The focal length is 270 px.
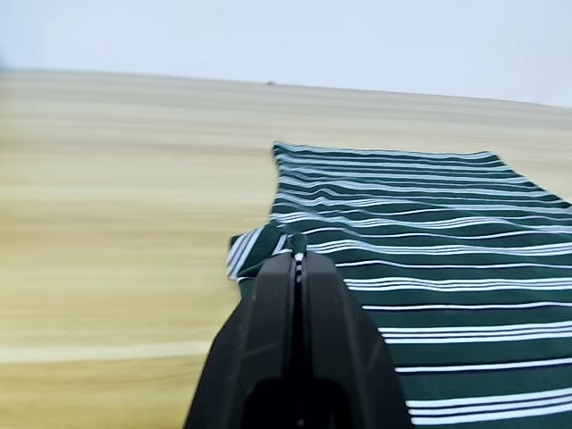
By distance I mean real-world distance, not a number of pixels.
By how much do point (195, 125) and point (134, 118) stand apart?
3.29 inches

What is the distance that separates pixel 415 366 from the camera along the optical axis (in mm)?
131

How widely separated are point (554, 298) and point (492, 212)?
0.347 feet

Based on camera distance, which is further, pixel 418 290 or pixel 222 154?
pixel 222 154

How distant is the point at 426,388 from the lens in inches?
4.85

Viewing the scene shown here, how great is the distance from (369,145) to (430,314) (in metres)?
0.296

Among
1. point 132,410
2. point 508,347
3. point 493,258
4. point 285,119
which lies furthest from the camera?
point 285,119

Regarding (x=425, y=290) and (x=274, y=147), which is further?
(x=274, y=147)

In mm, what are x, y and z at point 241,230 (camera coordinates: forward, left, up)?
(202, 36, 2)

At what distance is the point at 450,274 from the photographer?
18.2cm

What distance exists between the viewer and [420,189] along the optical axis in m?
0.283

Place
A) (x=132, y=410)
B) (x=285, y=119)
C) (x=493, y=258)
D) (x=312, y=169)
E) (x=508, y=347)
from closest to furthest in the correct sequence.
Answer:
(x=132, y=410)
(x=508, y=347)
(x=493, y=258)
(x=312, y=169)
(x=285, y=119)

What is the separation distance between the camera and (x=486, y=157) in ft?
1.246

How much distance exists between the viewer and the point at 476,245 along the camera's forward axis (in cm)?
21.0

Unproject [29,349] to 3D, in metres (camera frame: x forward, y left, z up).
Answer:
(0.113, 0.111, -0.050)

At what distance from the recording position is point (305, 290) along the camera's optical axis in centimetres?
7.1

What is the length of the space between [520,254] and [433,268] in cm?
8.1

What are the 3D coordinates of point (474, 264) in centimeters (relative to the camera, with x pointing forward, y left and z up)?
(19.2, -13.1, -2.3)

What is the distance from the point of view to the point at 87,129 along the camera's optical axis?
0.328 meters

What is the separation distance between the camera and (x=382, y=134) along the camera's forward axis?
1.446 feet

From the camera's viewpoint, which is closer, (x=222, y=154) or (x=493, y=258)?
(x=493, y=258)

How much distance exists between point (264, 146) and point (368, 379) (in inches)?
13.08

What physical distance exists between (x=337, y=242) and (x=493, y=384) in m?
0.112
